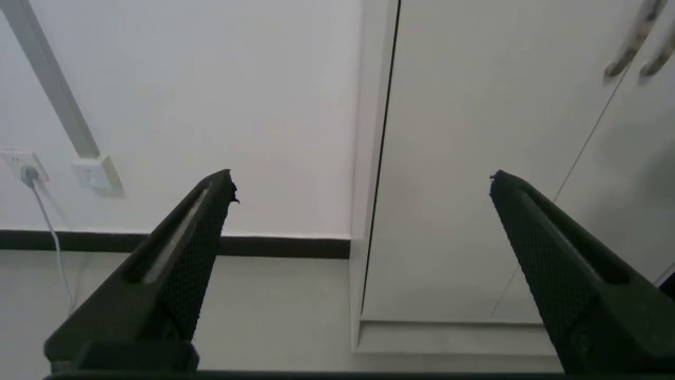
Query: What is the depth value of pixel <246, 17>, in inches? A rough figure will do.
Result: 20in
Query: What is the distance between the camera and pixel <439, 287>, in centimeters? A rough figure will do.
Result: 52cm
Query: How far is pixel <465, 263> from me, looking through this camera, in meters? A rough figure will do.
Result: 0.48m
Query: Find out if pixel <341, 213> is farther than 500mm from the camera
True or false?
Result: true
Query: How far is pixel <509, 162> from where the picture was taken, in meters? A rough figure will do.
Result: 0.37m
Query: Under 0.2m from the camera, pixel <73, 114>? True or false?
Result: false
